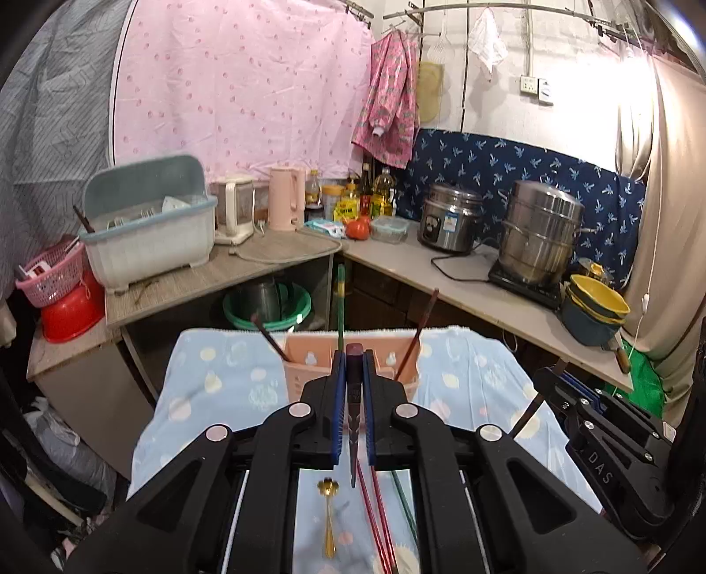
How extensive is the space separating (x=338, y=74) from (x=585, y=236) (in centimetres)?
135.1

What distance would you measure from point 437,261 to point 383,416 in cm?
95.7

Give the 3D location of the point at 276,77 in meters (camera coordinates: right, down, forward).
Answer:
(-0.308, -0.832, 0.810)

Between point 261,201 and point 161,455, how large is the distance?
3.255ft

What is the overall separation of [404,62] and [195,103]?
998 millimetres

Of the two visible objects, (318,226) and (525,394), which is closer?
(525,394)

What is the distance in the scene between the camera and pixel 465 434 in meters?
0.066

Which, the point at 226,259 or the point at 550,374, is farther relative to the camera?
the point at 226,259

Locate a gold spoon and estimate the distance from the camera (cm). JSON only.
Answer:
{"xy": [327, 516], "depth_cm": 25.7}

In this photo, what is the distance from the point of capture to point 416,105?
1.131 meters

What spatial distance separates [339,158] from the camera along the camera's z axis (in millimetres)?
1285

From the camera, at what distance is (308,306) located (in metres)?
1.005

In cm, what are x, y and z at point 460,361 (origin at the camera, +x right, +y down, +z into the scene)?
(22.6, 15.8, 52.7)

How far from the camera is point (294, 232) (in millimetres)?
1010

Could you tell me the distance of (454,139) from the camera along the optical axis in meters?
1.098

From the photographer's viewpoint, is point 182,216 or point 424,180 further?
point 424,180

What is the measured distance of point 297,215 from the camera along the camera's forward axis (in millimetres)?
1019

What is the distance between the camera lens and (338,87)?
3.512 feet
